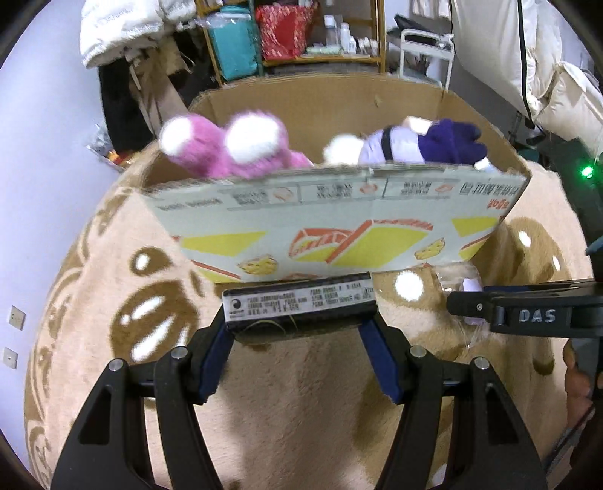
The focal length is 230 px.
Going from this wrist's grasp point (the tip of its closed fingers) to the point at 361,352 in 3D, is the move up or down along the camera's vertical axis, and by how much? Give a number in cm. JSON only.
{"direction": "down", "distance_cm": 4.2}

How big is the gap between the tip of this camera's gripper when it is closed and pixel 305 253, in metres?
0.035

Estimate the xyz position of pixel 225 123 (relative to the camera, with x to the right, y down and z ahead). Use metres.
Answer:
(-0.072, -0.123, 0.201)

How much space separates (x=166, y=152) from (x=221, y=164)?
0.092 ft

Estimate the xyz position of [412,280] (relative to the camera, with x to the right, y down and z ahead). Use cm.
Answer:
(9.6, 2.9, 17.8)

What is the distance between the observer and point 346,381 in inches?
5.58

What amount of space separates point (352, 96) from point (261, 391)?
26.4cm

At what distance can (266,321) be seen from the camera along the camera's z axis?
8.6 centimetres

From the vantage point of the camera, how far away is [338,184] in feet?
0.322

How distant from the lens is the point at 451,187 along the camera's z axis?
0.324 feet

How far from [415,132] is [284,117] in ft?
0.412

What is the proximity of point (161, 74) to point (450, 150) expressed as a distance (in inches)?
42.11

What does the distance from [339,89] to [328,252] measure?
15.5 cm

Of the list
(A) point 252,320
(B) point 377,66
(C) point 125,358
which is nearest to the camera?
(A) point 252,320

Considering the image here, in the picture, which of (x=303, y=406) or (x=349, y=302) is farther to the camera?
(x=303, y=406)

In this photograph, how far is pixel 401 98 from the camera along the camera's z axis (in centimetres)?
18.2

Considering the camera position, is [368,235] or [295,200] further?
[368,235]

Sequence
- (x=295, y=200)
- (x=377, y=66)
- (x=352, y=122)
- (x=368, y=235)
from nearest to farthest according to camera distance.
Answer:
(x=295, y=200), (x=368, y=235), (x=352, y=122), (x=377, y=66)

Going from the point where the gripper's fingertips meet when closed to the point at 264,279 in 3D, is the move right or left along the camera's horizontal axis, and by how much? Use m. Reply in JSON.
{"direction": "left", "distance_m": 0.026}

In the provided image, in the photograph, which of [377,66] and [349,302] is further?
[377,66]

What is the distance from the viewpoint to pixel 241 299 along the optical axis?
8.8 centimetres

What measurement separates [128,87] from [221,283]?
38.67 inches

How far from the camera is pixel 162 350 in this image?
0.527 ft

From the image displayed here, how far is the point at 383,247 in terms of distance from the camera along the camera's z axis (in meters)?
0.146

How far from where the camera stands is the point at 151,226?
23.4 cm

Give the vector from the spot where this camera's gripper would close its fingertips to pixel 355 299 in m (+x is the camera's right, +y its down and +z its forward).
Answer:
(0.024, -0.013, -0.038)

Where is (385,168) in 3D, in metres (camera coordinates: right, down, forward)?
(0.037, -0.033, 0.090)
